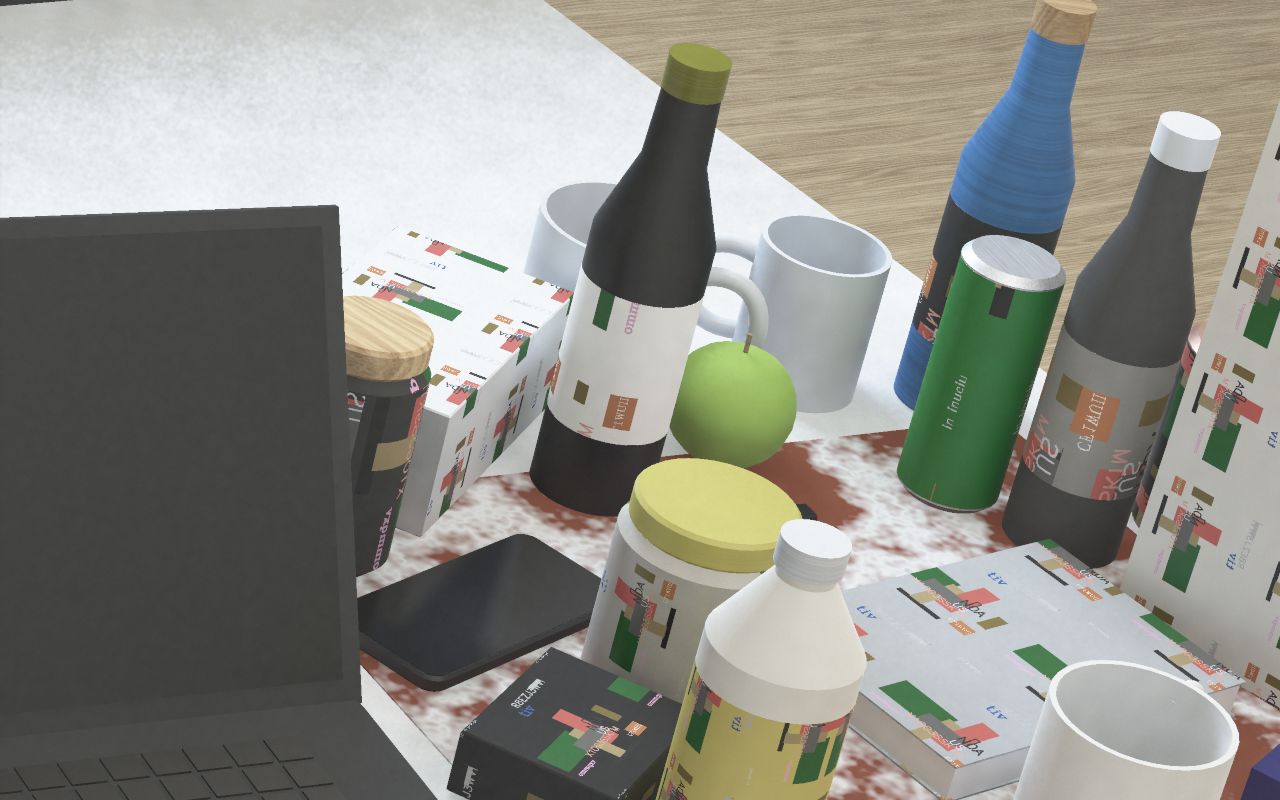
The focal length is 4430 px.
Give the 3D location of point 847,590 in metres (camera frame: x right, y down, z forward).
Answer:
(0.097, 0.089, 2.075)

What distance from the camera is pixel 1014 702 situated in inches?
79.51

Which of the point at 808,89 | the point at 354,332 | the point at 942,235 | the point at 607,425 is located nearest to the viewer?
the point at 354,332

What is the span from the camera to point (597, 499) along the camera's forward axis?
212.0 cm

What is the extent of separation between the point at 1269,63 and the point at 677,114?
260.0cm

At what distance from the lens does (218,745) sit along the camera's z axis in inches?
72.92

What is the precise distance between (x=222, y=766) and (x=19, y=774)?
0.289ft

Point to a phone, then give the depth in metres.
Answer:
(476, 612), 2.002 metres

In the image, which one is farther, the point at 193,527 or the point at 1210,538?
the point at 1210,538

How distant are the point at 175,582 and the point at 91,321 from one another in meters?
0.116

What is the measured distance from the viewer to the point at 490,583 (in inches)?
79.83

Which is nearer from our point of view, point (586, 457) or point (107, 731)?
point (107, 731)

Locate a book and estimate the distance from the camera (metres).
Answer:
[996, 659], 2.051 metres

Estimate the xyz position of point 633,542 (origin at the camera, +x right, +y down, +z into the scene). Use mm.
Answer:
(-3, 62, 1939)

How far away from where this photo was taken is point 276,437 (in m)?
1.886

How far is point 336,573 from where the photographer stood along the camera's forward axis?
1902mm

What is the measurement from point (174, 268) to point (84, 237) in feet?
0.142

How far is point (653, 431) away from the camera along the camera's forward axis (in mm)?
2112

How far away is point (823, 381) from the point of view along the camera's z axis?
2266 mm
